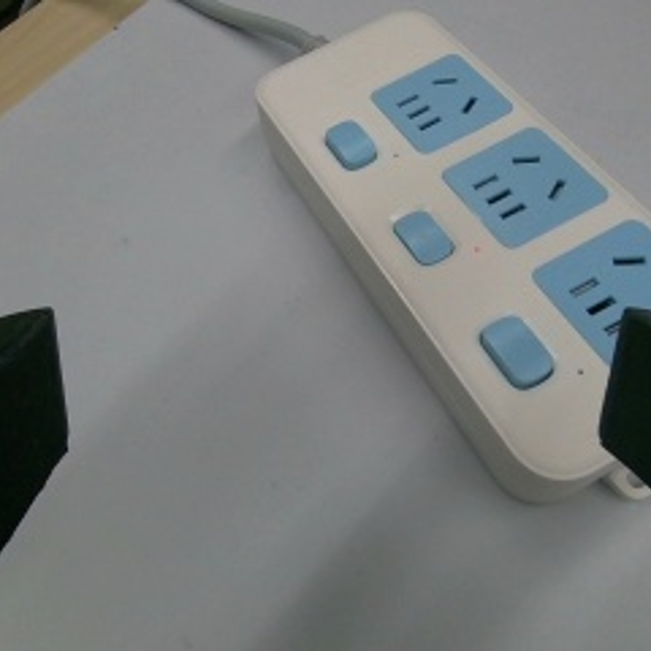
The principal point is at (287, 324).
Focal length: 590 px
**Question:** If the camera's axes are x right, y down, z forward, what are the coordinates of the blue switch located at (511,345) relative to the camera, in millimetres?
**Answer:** 56, 5, 147

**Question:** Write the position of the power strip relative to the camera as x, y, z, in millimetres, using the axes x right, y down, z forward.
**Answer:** 60, -20, 162

